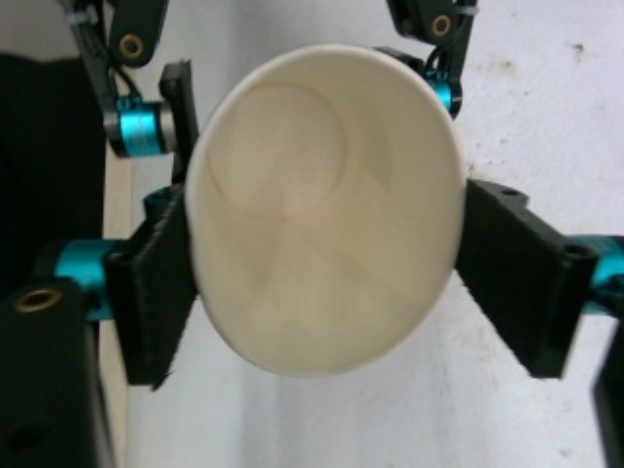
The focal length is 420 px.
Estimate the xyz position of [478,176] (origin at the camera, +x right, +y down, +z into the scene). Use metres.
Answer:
(0.088, -0.030, 0.226)

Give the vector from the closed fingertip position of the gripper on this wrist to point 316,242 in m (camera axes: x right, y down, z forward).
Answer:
(-0.003, -0.006, 0.026)

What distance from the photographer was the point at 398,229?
124 millimetres

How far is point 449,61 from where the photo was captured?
12.8cm

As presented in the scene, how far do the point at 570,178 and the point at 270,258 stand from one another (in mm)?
189

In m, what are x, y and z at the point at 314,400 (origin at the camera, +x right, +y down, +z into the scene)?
(0.001, 0.073, 0.186)

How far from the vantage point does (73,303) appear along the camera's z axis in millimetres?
67

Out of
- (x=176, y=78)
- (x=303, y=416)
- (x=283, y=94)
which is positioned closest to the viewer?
(x=176, y=78)

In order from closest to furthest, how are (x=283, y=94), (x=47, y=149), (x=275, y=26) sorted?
(x=283, y=94) → (x=275, y=26) → (x=47, y=149)

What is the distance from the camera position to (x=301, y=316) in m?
0.112

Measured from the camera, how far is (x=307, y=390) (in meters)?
0.186

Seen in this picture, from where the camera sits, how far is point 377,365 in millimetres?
193

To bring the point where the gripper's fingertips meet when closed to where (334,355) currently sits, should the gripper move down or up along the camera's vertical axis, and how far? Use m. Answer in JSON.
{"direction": "down", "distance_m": 0.022}

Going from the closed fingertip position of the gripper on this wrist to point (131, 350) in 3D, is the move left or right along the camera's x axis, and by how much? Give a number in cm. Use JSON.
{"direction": "left", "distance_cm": 3.7}

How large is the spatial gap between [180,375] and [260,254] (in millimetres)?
89

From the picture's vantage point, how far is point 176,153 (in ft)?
0.386

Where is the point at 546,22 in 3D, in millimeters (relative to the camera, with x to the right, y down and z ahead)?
(143, -129, 262)

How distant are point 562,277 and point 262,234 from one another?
85mm

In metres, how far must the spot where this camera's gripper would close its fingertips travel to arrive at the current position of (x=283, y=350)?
0.025

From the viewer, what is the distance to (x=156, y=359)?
3.02 inches

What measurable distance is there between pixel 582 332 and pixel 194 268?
0.659ft

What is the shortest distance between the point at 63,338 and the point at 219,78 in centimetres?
18.9

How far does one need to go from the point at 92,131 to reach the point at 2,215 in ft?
0.289

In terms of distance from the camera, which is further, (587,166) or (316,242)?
(587,166)

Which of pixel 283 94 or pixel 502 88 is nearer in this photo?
pixel 283 94

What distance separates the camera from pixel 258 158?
0.141 m
